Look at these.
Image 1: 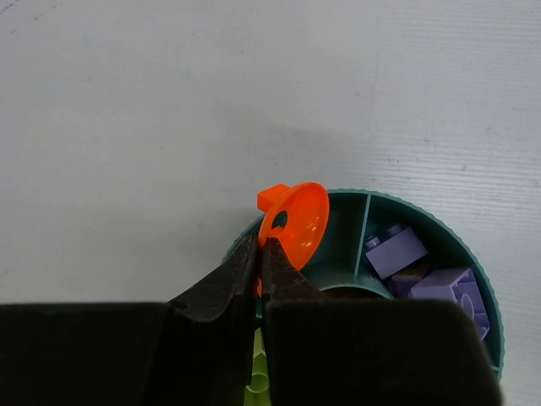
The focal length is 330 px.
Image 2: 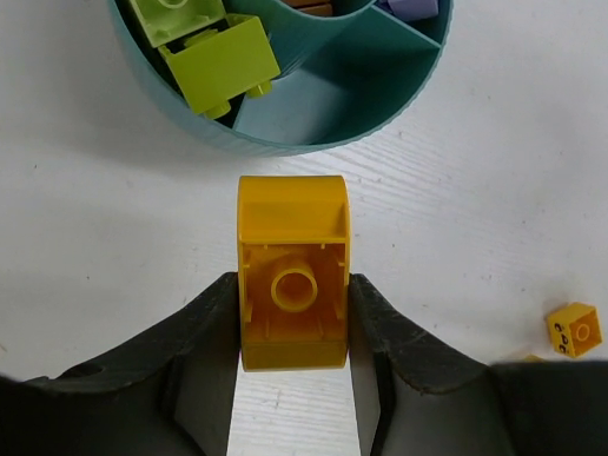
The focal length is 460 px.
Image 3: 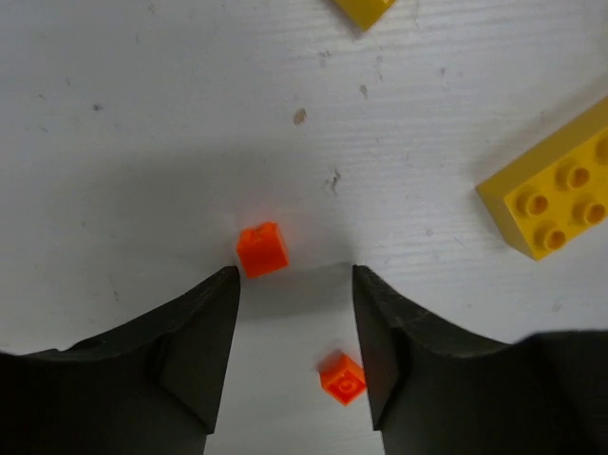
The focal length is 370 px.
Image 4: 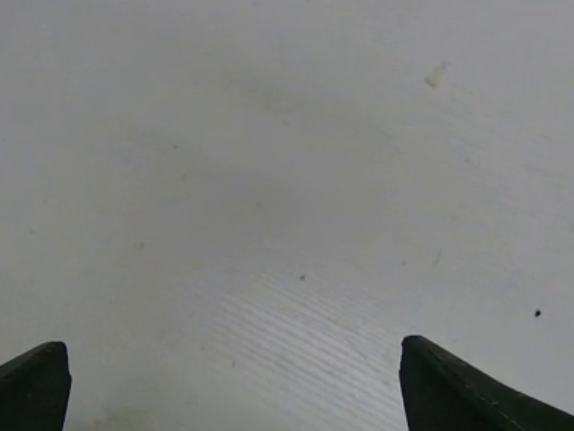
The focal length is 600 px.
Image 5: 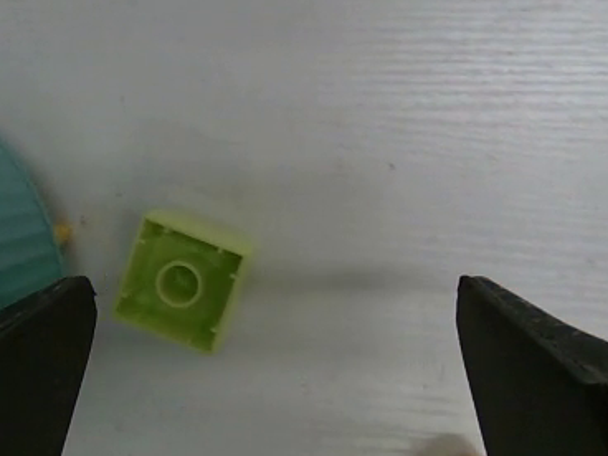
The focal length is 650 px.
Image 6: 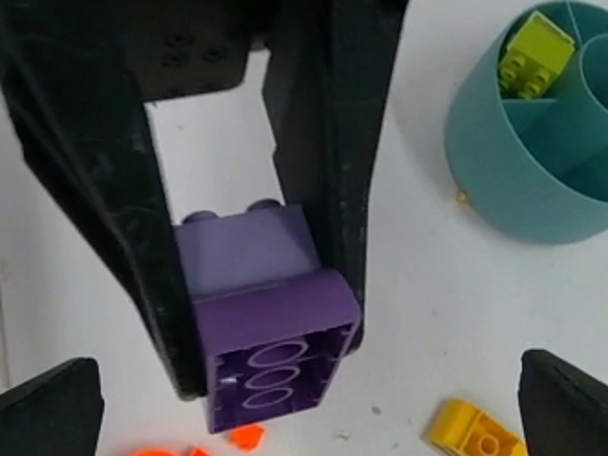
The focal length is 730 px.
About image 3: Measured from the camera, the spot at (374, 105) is 13.6 centimeters away.
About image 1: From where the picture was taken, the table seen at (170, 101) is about 28.8 centimeters away.
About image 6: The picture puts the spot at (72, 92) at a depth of 13.1 centimeters.
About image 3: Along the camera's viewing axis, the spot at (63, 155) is 13.2 centimeters out.
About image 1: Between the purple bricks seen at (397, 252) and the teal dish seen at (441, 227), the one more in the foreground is the teal dish.
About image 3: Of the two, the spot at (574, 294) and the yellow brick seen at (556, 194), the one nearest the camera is the yellow brick seen at (556, 194).
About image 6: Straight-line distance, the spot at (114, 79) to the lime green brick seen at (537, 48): 33.3 centimeters.
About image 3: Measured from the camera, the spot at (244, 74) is 12.9 centimeters away.
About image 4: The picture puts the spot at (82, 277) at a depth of 30.8 centimeters.
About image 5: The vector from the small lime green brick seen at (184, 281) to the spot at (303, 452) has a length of 6.9 centimeters.
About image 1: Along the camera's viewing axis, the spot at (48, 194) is 30.4 centimeters out.
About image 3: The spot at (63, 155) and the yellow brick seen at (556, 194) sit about 17.7 centimeters from each other.
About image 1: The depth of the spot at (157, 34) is 29.2 centimeters.
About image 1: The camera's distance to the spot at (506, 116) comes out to 24.6 centimeters.
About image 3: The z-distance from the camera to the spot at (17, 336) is 15.2 centimeters.
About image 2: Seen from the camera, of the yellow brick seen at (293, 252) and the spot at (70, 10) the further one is the spot at (70, 10).
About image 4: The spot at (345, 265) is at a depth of 32.3 centimeters.
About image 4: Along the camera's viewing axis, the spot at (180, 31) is 36.1 centimeters out.
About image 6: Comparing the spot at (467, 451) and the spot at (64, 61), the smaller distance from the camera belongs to the spot at (64, 61).
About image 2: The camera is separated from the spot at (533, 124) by 34.7 centimeters.
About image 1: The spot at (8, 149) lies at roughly 31.3 centimeters from the camera.
